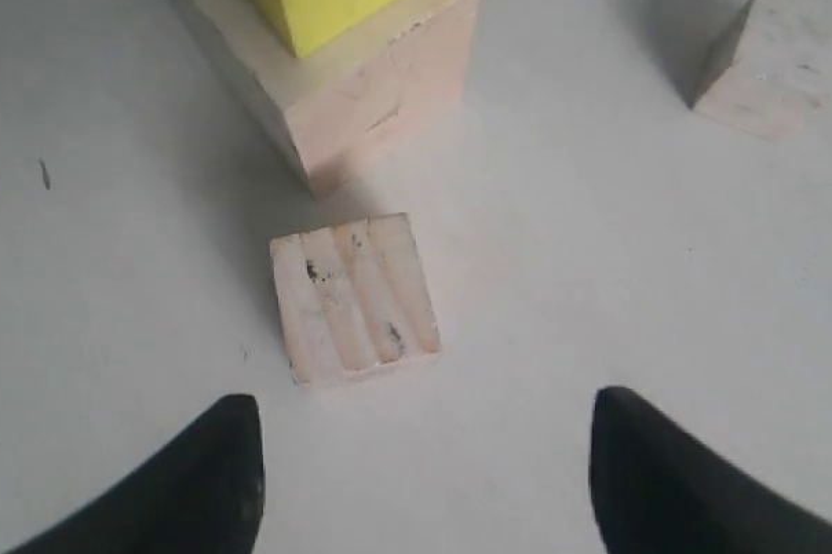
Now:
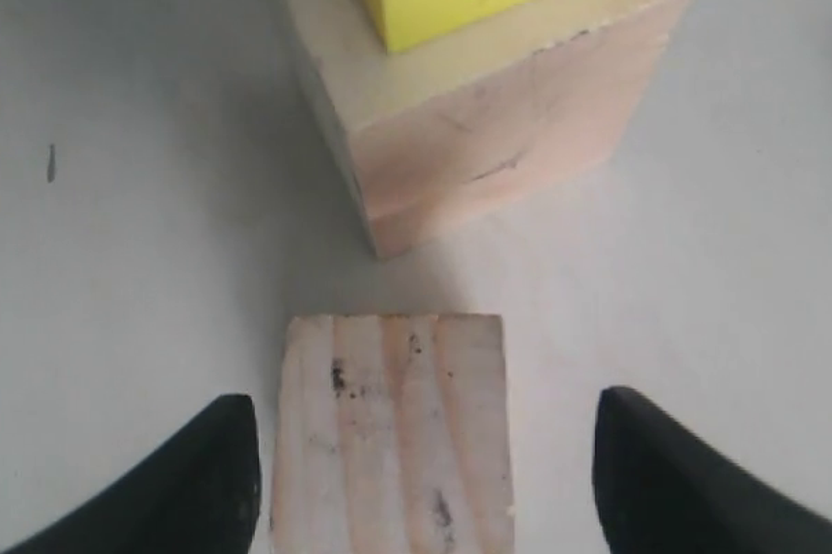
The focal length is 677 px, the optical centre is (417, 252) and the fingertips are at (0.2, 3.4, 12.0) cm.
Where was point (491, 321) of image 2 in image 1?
[401, 217]
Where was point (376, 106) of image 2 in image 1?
[297, 94]
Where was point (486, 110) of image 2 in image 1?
[368, 83]
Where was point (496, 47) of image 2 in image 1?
[365, 43]
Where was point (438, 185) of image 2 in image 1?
[347, 137]
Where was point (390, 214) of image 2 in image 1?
[320, 163]
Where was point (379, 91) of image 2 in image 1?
[296, 84]
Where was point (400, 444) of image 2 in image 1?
[359, 302]
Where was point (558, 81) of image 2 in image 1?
[410, 57]
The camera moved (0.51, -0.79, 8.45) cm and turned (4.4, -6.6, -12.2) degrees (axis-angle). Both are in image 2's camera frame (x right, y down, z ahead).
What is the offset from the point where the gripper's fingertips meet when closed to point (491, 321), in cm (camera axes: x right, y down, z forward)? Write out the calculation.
In image 1: (401, 217)
Lens distortion: small
Without the rotation = (401, 217) rotated by (-4.4, 6.6, 12.2) degrees = (481, 274)
Parallax in y = 274 - 321 = -47 px
Pixels from centre = 274 - 252 = 22 px
Depth = (focal length * move down - pixels from centre * move ahead) / parallax = (677 * (-0.79) - 22 * 8.45) / (-47) = (-534.83 - 185.9) / (-47) = -720.73 / (-47) = 15.3 cm
Right of the camera = (x - centre x) * depth / focal length = (491 - 417) * 15.3 / 677 = 1.7 cm
Down from the camera = (y - centre y) * depth / focal length = (321 - 252) * 15.3 / 677 = 1.6 cm
From the fingertips = (right, down, depth) - fingertips = (1.7, 1.6, 15.3) - (0.2, 3.4, 12.0) = (1.5, -1.8, 3.3) cm
Between the fingers? no
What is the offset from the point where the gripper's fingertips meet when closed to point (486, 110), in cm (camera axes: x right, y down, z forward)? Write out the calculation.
In image 1: (368, 83)
Lens distortion: small
Without the rotation = (368, 83) rotated by (-4.4, 6.6, 12.2) degrees = (477, 139)
Parallax in y = 139 - 110 = 29 px
Pixels from centre = 139 - 252 = -113 px
Depth = (focal length * move down - pixels from centre * move ahead) / parallax = (677 * (-0.79) - (-113) * 8.45) / 29 = (-534.83 - (-954.85)) / 29 = 420.02 / 29 = 14.5 cm
Right of the camera = (x - centre x) * depth / focal length = (486 - 417) * 14.5 / 677 = 1.5 cm
Down from the camera = (y - centre y) * depth / focal length = (110 - 252) * 14.5 / 677 = -3.0 cm
From the fingertips = (right, down, depth) - fingertips = (1.5, -3.0, 14.5) - (0.2, 3.4, 12.0) = (1.3, -6.4, 2.5) cm
Between the fingers? no
